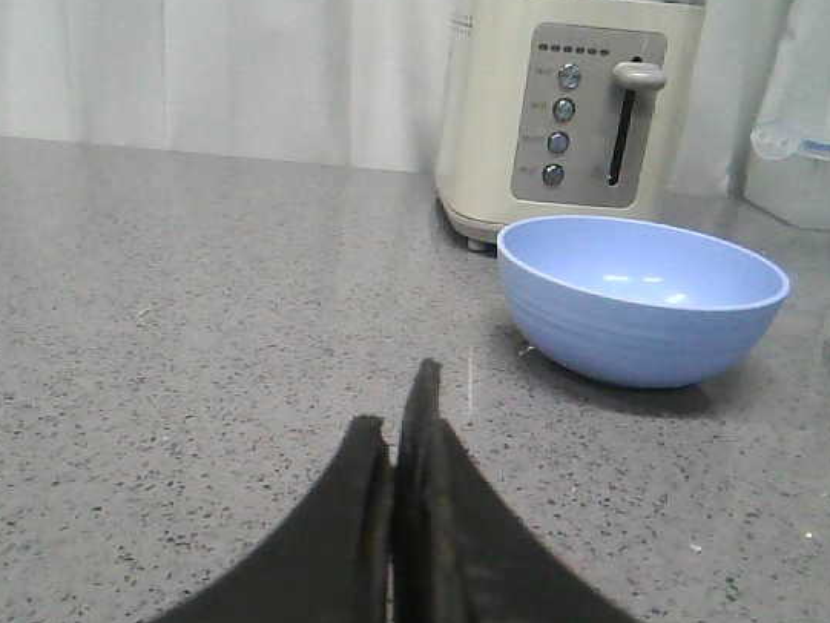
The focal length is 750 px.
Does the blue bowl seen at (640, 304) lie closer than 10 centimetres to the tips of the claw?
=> no
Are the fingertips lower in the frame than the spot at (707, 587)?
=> no
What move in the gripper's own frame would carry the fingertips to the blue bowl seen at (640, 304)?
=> 9.6 centimetres right / 3.5 centimetres down / 18.5 centimetres forward
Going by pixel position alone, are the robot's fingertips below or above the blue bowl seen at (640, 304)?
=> below
